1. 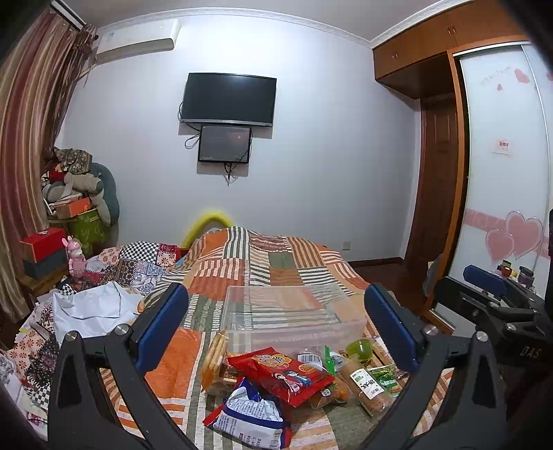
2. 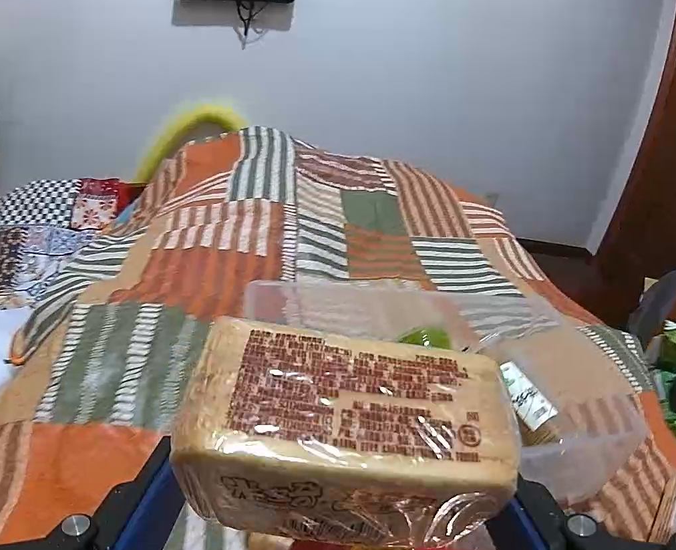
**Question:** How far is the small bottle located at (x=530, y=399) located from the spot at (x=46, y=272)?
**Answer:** 0.88 m

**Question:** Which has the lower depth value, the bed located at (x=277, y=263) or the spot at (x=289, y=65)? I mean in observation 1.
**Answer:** The bed located at (x=277, y=263)

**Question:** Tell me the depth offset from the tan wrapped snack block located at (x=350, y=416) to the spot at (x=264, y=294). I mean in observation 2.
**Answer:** 0.21 m

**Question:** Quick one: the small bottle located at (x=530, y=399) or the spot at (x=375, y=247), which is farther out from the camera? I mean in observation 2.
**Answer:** The spot at (x=375, y=247)

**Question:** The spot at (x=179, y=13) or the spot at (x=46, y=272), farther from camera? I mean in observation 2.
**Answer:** The spot at (x=179, y=13)

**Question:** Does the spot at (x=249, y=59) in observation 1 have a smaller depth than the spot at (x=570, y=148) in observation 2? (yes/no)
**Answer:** Yes

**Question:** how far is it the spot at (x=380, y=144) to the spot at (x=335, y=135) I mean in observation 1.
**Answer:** 0.53 m

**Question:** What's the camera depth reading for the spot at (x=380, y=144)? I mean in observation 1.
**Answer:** 1.87 m

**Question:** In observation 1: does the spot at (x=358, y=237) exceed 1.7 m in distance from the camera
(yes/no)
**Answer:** Yes

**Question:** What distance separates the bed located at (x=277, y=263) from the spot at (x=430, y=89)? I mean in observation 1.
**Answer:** 2.29 m

